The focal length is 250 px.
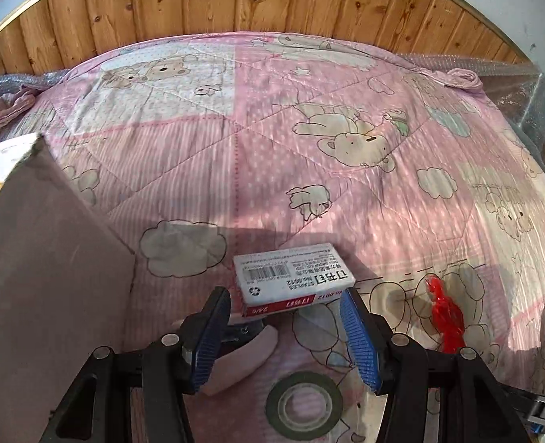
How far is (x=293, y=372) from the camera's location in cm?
13.1

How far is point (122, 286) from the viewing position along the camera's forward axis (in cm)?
13.5

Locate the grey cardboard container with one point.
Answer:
[46, 260]

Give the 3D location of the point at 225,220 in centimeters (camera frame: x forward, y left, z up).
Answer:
(18.1, 3.5, 0.1)

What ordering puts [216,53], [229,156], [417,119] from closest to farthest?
[229,156]
[417,119]
[216,53]

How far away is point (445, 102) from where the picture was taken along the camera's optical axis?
350 mm

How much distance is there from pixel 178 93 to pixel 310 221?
22.9cm

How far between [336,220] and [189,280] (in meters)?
0.12

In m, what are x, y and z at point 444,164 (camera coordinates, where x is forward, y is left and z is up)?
(0.247, -0.215, 0.074)

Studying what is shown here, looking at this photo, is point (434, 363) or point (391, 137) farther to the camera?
point (391, 137)

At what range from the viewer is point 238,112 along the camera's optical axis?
245mm

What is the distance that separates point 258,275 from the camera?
0.14 m

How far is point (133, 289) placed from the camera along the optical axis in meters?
0.15

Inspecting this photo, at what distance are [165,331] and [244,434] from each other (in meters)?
0.08

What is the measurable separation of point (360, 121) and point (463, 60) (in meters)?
0.46

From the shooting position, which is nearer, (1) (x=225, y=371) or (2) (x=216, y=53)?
(1) (x=225, y=371)

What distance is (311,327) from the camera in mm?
148

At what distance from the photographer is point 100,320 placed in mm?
104

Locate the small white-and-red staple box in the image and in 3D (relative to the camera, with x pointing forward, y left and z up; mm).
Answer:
[293,277], at (143, -12, -33)
